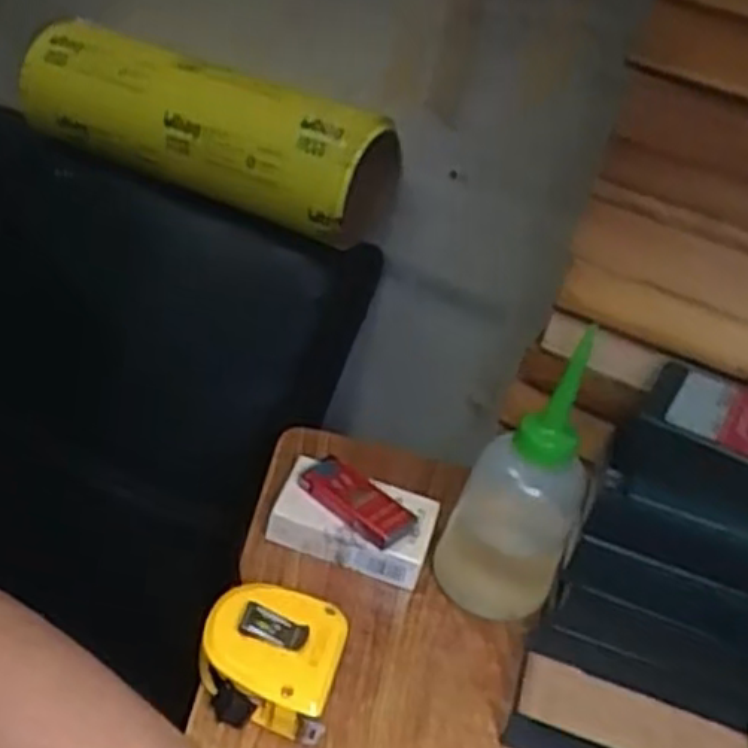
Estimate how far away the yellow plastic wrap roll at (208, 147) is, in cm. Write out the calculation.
Edges: (20, 67), (395, 194)
Real size: about 31.9 cm
Apparent size = sqrt((395 - 20)^2 + (194 - 67)^2) = 396 px
Focal length: about 950 px
Distance = focal length * real size / apparent size = 950 * 31.9 / 396 = 76.5 cm
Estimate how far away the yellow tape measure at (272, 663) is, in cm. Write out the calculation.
Edges: (271, 583), (235, 726)
Real size: about 7.3 cm
Apparent size = sqrt((271 - 235)^2 + (726 - 583)^2) = 147 px
Distance = focal length * real size / apparent size = 950 * 7.3 / 147 = 47.2 cm
